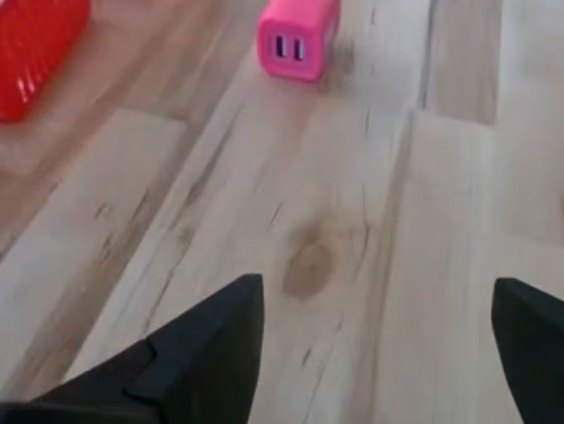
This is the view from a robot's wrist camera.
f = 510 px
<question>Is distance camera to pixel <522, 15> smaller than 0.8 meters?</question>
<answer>yes</answer>
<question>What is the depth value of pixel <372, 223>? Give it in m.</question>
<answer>roughly 0.209 meters</answer>
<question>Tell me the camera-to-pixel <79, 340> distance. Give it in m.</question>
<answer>roughly 0.181 meters</answer>
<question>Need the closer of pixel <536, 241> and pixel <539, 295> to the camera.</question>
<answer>pixel <539, 295></answer>
